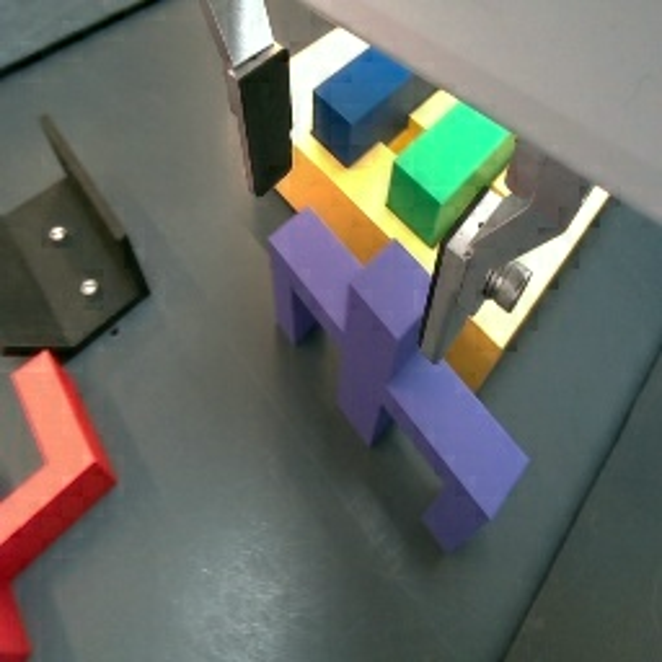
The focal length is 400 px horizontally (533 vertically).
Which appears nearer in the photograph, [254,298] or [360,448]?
[360,448]

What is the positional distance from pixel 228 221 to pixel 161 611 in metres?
0.210

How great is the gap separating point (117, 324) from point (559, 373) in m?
0.309

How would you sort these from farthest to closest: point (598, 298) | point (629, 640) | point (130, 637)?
point (598, 298)
point (130, 637)
point (629, 640)

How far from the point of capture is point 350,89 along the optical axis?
0.264m

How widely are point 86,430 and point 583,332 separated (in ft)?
1.092

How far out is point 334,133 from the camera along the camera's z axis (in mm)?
266

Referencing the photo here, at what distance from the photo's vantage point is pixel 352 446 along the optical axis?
252 millimetres

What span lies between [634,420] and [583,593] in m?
0.100

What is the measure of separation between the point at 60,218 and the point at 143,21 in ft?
0.735

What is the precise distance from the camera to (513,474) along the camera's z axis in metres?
0.179

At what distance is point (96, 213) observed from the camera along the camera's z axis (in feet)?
0.872

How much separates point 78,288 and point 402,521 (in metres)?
0.250

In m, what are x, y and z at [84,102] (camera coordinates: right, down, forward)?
(-0.226, -0.162, 0.377)

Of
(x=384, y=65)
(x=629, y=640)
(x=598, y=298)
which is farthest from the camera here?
(x=598, y=298)

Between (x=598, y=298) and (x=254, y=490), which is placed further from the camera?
(x=598, y=298)

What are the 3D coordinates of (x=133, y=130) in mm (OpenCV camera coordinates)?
(-173, -136, 363)

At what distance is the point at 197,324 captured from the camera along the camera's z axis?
0.930 ft

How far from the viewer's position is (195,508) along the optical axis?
23.4cm

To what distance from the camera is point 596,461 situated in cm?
25.3

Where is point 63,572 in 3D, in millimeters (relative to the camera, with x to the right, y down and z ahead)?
(-142, 99, 218)

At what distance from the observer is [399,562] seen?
225 mm

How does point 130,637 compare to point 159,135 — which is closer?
point 130,637
